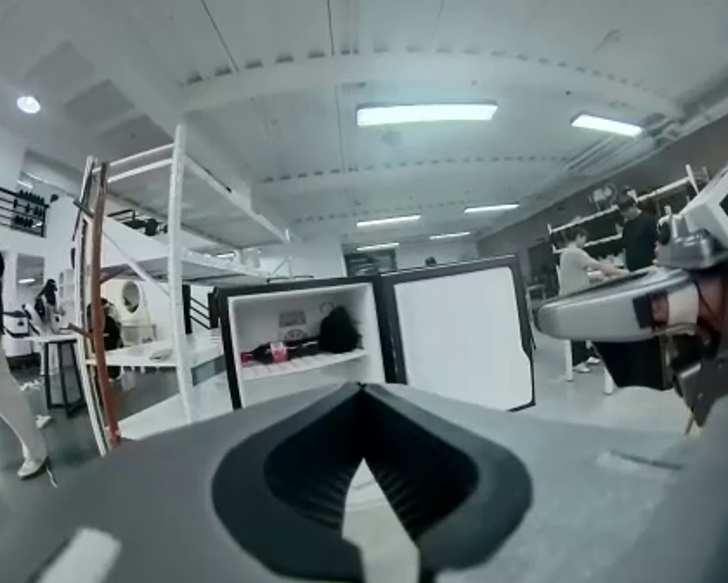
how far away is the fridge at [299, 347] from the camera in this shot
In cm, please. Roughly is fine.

Around 77 centimeters.

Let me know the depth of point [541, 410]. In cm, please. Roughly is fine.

Roughly 194 centimeters.

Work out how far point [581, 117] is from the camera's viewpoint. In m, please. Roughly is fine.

Maybe 1.76 meters.

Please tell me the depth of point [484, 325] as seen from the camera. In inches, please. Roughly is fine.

It's 27 inches away.

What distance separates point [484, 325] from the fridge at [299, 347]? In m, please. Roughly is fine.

I get 0.53 meters.

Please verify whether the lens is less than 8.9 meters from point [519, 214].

Yes.

